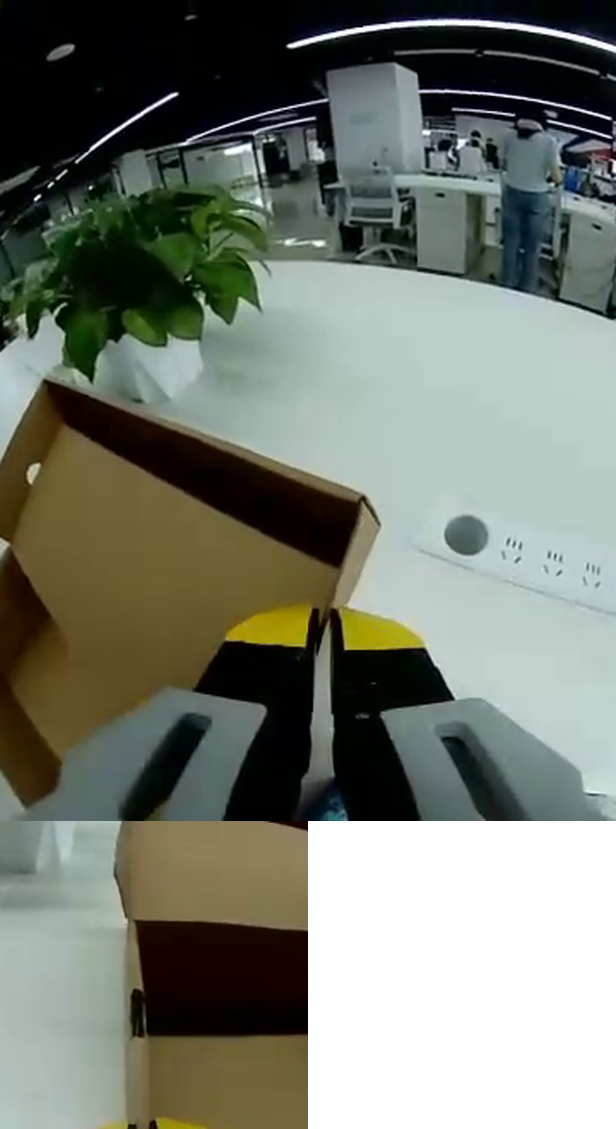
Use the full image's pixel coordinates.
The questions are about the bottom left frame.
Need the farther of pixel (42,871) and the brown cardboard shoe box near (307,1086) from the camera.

Pixel (42,871)

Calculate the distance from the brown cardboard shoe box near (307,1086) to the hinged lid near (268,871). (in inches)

Around 6.7 inches

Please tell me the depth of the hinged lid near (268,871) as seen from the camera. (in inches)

Around 9.5 inches

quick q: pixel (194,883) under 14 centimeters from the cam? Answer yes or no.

No

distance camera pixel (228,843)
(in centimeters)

Around 25.2 centimeters

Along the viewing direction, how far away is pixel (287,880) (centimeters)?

Around 23.8 centimeters

